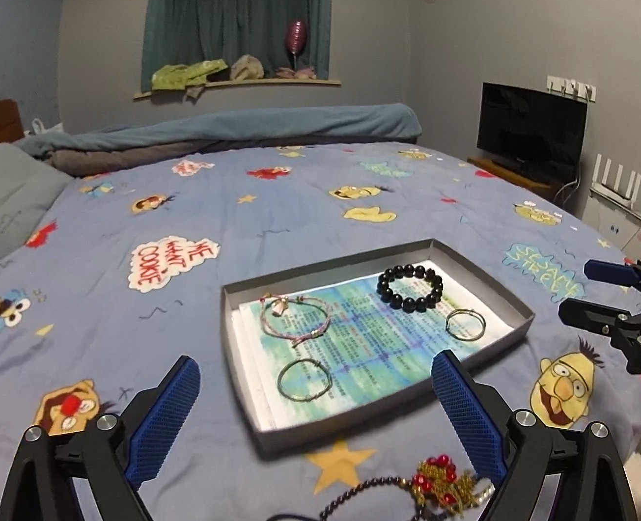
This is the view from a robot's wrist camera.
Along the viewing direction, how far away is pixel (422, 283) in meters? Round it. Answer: 0.37 metres
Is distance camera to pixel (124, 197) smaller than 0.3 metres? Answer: No
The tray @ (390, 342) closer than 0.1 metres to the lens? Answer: No
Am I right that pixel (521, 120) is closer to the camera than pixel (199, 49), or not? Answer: Yes
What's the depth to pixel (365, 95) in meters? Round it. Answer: 2.30 metres
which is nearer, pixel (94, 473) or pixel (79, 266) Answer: Pixel (94, 473)
